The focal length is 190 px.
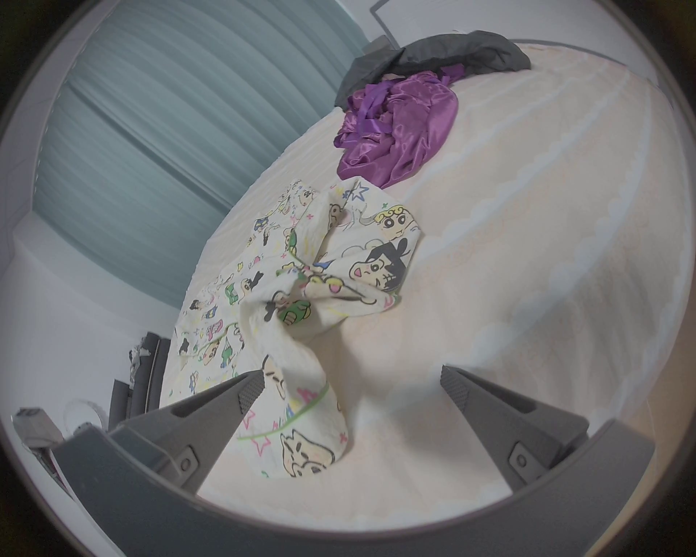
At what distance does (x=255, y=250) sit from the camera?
352mm

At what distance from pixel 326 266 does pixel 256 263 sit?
173mm

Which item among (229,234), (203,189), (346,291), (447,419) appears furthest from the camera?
(203,189)

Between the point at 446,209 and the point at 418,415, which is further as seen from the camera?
the point at 446,209

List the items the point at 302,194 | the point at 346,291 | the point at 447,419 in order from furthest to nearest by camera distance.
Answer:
the point at 302,194 → the point at 346,291 → the point at 447,419

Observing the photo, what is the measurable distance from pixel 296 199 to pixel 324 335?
22.9 centimetres

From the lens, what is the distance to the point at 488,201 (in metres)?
0.118

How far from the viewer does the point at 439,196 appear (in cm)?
14.9

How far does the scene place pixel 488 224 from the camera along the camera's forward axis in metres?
0.111

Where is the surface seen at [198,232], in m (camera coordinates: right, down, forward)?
(-1.337, -0.411, 1.387)

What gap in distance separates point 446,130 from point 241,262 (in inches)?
16.90

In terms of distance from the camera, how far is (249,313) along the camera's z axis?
0.129m

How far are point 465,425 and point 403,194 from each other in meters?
0.195

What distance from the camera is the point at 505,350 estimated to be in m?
0.076

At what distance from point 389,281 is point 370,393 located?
0.074m

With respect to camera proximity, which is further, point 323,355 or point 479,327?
point 323,355

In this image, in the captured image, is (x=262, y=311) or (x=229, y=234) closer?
(x=262, y=311)

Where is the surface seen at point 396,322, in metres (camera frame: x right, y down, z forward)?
(0.033, 0.029, 0.121)

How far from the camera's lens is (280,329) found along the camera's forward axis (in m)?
0.116

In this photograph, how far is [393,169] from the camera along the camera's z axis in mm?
192

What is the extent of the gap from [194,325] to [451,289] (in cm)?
55.0

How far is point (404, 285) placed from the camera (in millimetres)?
131

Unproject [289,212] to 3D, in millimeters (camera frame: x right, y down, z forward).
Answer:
(-105, -119, 321)
